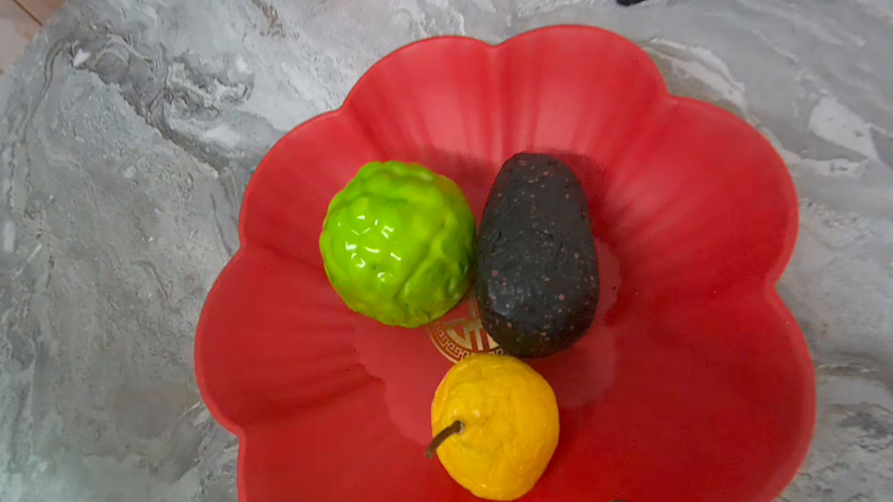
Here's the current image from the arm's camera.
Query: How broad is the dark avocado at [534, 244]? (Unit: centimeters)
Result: around 4.7 cm
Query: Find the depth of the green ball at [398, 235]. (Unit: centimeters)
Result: around 21.0 cm
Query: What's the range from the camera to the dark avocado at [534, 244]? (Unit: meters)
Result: around 0.201 m
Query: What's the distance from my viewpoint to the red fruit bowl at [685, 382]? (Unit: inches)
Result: around 7.7 in
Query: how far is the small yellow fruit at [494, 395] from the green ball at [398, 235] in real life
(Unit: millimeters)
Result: around 71 mm
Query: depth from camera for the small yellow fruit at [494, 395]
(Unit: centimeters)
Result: around 18.4 cm
